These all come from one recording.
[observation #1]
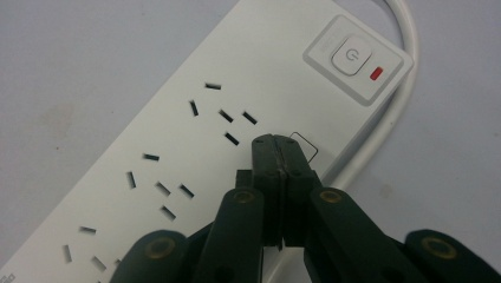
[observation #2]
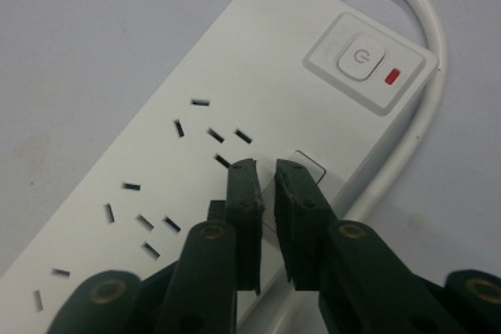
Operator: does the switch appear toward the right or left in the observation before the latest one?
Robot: right
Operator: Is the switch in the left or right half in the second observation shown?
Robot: right
